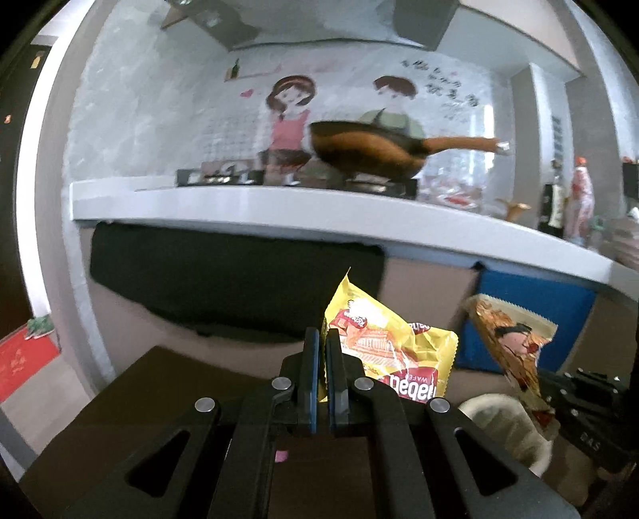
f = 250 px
How much further from the lens than pixel (x=384, y=241) is pixel (x=182, y=147)?
a. 0.473 m
b. 0.728 m
c. 0.199 m
d. 0.307 m
a. 0.473 m
In terms of depth, which comes first from the camera: pixel (x=324, y=166) or pixel (x=267, y=357)?
a. pixel (x=267, y=357)
b. pixel (x=324, y=166)
a. pixel (x=267, y=357)
Tell me the distance from the viewpoint to pixel (x=414, y=464).
a. 0.024 m
b. 0.075 m
c. 0.133 m
d. 0.043 m
d. 0.043 m
I'd like to know the distance between pixel (x=384, y=241) and pixel (x=499, y=274).
a. 0.304 m
b. 0.198 m
c. 0.129 m
b. 0.198 m
From pixel (x=324, y=166), how far is pixel (x=414, y=464)?
a. 0.605 m
b. 0.911 m
c. 0.402 m
a. 0.605 m
